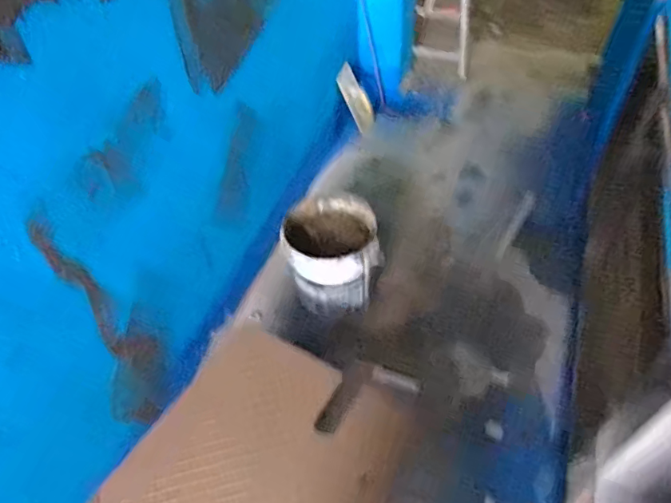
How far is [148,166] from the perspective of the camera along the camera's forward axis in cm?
117.7

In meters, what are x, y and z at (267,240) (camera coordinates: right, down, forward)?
(-0.248, -0.039, 1.855)

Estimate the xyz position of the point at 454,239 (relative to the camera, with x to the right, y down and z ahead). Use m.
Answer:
(0.487, -0.051, 2.082)

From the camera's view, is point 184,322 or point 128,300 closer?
point 128,300

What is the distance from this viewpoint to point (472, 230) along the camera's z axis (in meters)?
2.06

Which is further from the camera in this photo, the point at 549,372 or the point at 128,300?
the point at 549,372

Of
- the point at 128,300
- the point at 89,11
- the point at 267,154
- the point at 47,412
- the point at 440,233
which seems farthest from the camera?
the point at 440,233

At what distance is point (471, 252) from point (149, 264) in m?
1.26

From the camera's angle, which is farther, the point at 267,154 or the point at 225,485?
the point at 267,154

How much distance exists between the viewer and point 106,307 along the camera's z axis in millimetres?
1178

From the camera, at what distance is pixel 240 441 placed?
1196 millimetres

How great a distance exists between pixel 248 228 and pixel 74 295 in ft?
2.19

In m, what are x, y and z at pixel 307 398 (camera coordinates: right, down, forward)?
(-0.069, 0.356, 1.238)

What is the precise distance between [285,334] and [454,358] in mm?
561

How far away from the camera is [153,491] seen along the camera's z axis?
3.687 feet

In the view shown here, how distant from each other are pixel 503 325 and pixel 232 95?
3.725ft

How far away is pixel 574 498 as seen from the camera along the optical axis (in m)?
1.17

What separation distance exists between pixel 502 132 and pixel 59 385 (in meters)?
2.45

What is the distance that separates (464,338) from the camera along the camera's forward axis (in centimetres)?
174.3

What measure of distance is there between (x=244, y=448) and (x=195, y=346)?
0.44 m

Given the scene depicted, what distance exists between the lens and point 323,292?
1.57m

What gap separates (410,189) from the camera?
2.30 metres

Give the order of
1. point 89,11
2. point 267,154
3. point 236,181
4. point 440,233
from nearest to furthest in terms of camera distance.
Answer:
1. point 89,11
2. point 236,181
3. point 267,154
4. point 440,233
